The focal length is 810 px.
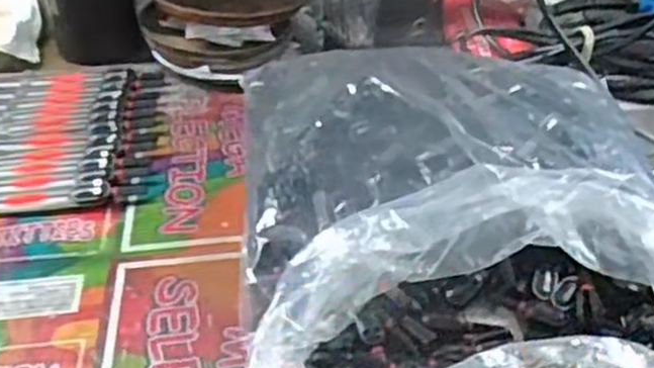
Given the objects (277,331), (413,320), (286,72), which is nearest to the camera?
(277,331)

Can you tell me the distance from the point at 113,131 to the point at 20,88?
0.114 m

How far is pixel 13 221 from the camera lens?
1.616 feet

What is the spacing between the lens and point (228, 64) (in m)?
0.620

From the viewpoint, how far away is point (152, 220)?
492 mm

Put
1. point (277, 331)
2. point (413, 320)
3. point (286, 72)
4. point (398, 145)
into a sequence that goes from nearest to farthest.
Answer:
point (277, 331) < point (413, 320) < point (398, 145) < point (286, 72)

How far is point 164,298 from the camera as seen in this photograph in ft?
1.436

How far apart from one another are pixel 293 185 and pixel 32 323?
147mm

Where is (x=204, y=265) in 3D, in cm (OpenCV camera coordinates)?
(-6.7, 4.5, 45.7)

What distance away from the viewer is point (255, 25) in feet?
2.030

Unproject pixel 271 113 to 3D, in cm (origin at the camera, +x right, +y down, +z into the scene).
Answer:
(-3.2, -4.2, 48.8)

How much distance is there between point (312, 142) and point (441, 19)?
286 mm

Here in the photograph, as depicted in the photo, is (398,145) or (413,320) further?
(398,145)

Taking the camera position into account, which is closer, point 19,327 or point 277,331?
point 277,331

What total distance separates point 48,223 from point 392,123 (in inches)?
8.26

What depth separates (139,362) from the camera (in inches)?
15.83

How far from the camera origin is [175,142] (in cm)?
56.1

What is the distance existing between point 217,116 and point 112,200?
117 mm

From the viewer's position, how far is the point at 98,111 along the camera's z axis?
576 mm

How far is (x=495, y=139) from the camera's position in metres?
0.450

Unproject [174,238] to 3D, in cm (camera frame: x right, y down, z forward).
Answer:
(-8.7, 3.1, 47.9)

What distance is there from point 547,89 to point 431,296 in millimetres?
177
